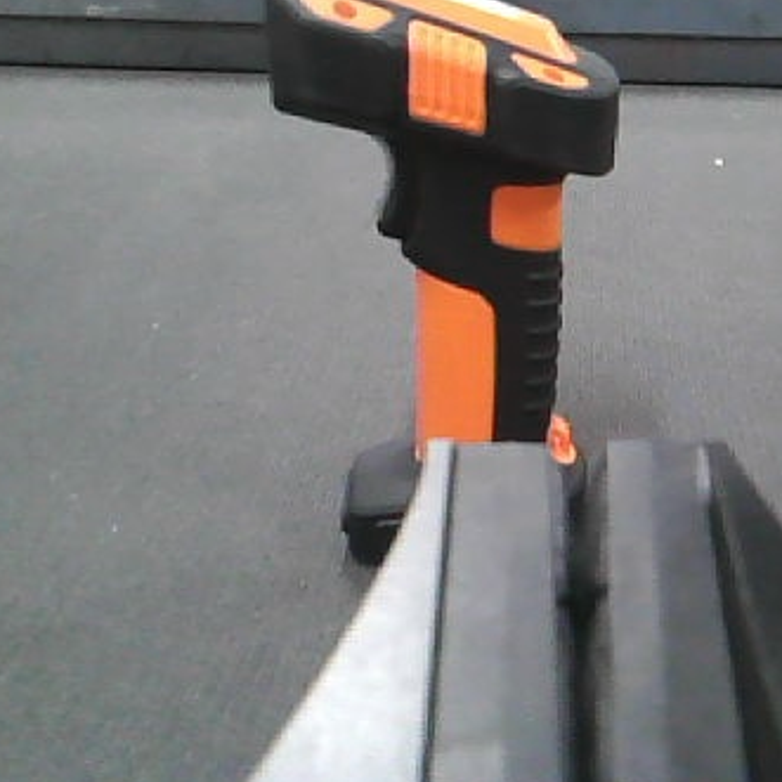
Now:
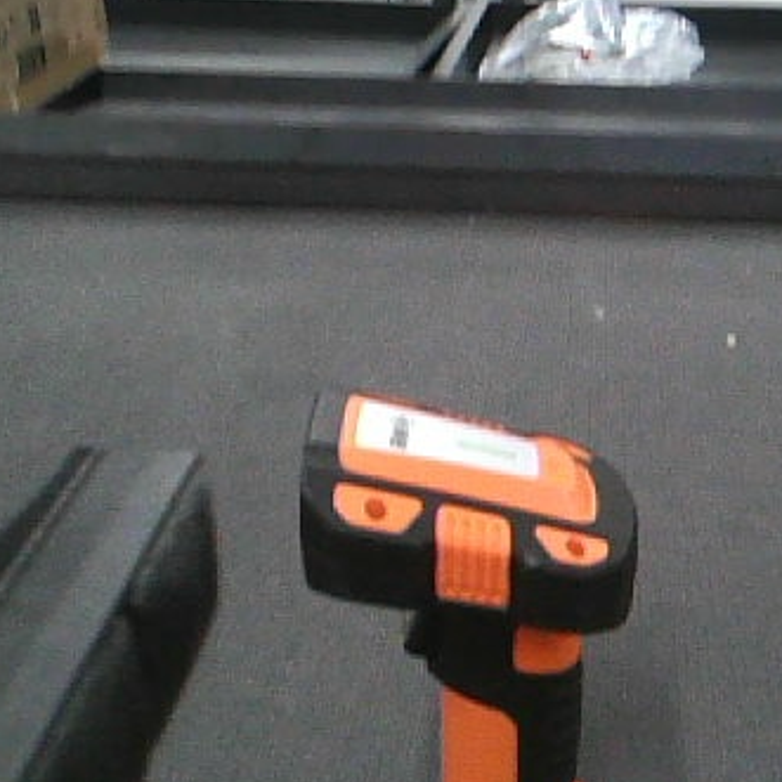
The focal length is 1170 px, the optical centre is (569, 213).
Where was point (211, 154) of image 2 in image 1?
[190, 14]
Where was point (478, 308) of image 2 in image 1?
hidden
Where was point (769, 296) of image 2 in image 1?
[756, 133]
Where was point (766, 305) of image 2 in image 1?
[753, 139]
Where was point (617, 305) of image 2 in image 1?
hidden
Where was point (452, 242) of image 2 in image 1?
hidden
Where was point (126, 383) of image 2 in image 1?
[100, 187]
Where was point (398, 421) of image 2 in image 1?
out of view
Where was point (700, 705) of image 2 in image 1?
[686, 407]
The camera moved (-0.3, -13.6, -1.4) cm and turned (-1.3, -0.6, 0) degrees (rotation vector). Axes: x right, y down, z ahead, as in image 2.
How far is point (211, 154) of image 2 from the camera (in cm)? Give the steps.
Same point in image 1: (190, 14)
Lens distortion: small
With the camera's turn undone = (190, 14) rotated by (1.3, 0.6, 0) degrees = (202, -13)
Disparity in y = -13 − 154 = -167 px
Pixels from centre = -13 − 213 = -226 px
Depth = (focal length × move down − pixels from centre × move ahead) / disparity = (1170 × (-13.6) − (-226) × (-1.4)) / (-167) = (-15912 − 316.4) / (-167) = -16228.4 / (-167) = 97.2 cm
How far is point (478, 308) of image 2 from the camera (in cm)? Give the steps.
Same point in image 1: hidden, so can't triangulate
Depth by eye ≈ 81.8 cm
